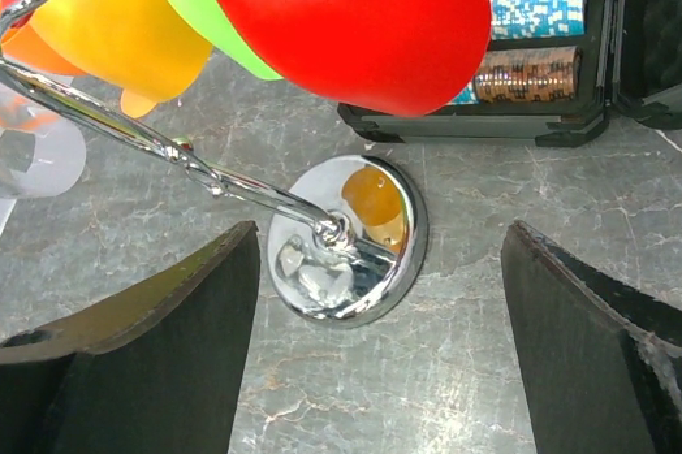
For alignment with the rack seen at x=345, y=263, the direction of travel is left.
